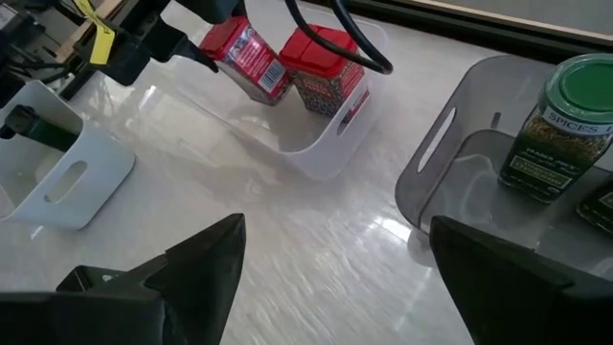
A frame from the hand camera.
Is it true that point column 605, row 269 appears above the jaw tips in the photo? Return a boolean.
False.
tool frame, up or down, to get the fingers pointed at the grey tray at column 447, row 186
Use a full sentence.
To aim directly at the grey tray at column 447, row 186, the end effector must shift, in its own frame, down.
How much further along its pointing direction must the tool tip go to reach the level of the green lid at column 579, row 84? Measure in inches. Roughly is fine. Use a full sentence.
The along-axis distance from the fingertips to the green lid at column 579, row 84 works out to 3 inches.
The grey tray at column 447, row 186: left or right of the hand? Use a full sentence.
The side of the gripper that the grey tray at column 447, row 186 is on is the right.
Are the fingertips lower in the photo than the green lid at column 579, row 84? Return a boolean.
True.
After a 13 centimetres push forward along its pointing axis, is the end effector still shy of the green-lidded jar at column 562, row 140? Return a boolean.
false
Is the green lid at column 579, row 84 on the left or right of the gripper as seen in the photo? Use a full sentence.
To line up with the green lid at column 579, row 84, the gripper must shift right.
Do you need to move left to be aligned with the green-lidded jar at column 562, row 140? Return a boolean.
false
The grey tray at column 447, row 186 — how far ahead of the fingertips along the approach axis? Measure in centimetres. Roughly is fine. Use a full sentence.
The grey tray at column 447, row 186 lies ahead of the gripper tips, along the gripper axis, by 16 centimetres.
